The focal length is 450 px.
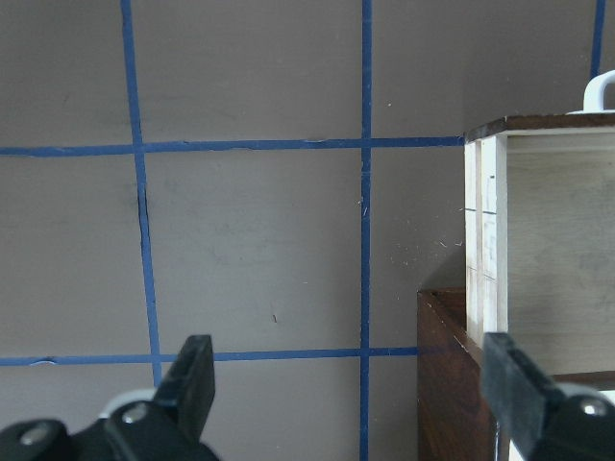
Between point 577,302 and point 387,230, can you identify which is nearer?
point 577,302

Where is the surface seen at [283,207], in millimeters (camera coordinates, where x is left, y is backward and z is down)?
(34, -484, -23)

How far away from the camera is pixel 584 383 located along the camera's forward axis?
0.295 m

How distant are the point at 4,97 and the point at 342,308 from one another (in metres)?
0.417

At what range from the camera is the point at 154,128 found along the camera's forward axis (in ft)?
1.527

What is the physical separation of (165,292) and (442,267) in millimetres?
308

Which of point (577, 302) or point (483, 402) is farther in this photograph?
point (577, 302)

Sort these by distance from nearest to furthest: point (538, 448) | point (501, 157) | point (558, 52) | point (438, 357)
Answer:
1. point (538, 448)
2. point (501, 157)
3. point (438, 357)
4. point (558, 52)

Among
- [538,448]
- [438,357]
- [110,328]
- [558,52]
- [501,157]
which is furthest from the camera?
[110,328]

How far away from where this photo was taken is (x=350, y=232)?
19.32 inches

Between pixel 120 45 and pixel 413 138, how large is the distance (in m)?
0.313

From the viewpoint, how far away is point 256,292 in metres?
0.500

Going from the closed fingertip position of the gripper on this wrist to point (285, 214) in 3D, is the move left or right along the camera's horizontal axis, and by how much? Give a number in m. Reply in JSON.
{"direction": "left", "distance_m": 0.043}

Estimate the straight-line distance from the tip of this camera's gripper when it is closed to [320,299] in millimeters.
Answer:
347

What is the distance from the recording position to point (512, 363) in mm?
120

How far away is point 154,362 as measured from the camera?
1.679 ft

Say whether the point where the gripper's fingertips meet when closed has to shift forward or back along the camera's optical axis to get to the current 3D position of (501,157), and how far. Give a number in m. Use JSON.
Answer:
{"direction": "forward", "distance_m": 0.157}

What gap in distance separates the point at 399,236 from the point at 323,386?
196 millimetres

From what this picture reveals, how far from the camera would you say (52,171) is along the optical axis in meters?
0.470

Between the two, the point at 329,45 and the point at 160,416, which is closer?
the point at 160,416

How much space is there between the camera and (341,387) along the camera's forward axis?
523 millimetres

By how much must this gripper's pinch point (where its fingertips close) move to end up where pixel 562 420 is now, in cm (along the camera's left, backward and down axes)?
(-4.0, 6.6, 0.1)

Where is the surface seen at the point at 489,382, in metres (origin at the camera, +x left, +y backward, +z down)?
(-0.053, -0.136, 0.047)

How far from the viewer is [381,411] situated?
1.739ft

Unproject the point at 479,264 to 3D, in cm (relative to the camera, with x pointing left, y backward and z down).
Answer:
(-13.0, -35.6, 2.8)

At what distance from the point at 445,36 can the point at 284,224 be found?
254mm

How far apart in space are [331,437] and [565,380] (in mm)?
315
